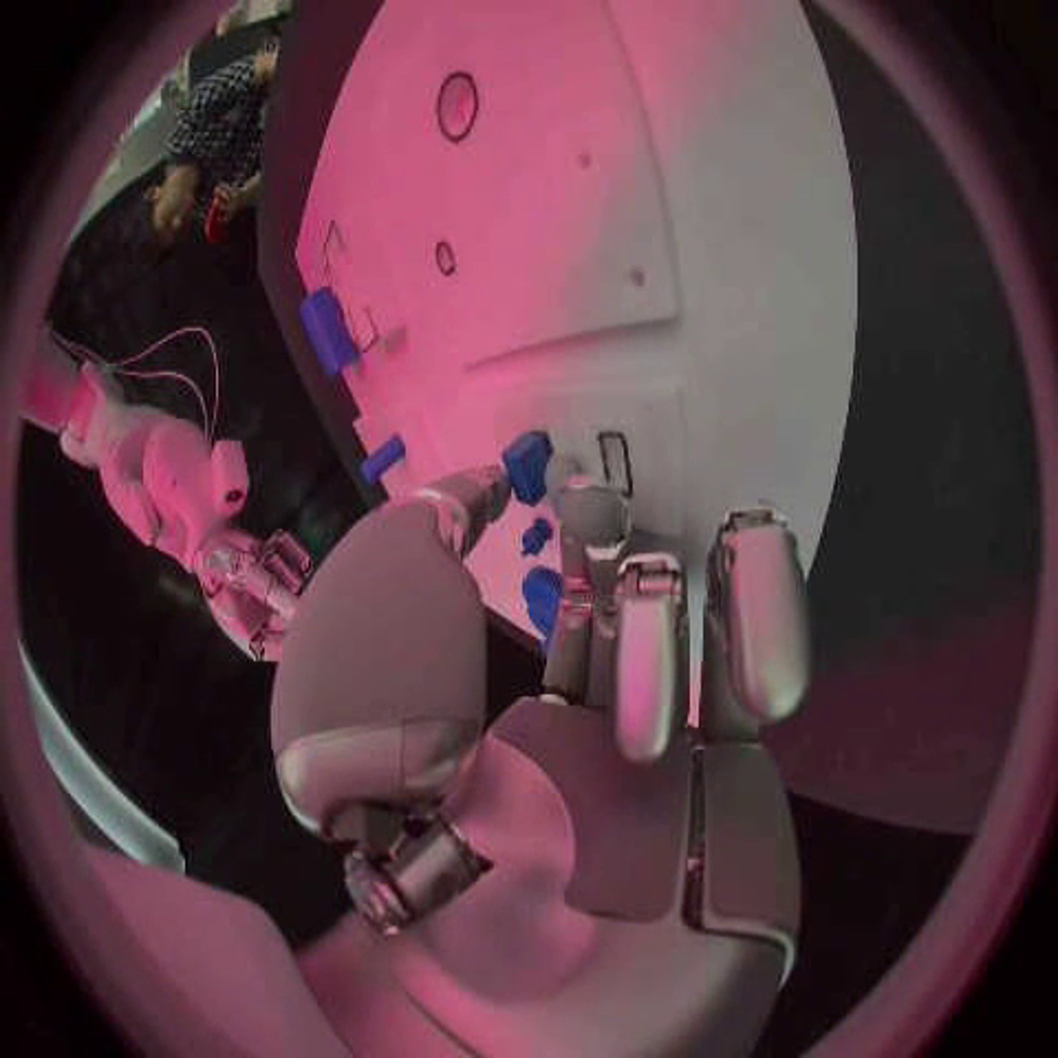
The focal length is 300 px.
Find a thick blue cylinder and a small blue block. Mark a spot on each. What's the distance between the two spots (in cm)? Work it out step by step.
Thick blue cylinder: at (327, 331), depth ≈ 18.8 cm
Small blue block: at (527, 466), depth ≈ 12.4 cm
Difference across the image ≈ 19.7 cm
Depth difference = 18.8 - 12.4 = 6.4 cm
Distance = √(difference across the image² + depth difference²) = √(19.7² + 6.4²) = 20.7 cm
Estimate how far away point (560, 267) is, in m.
0.086
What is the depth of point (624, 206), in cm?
6.4
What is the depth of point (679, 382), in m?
0.088
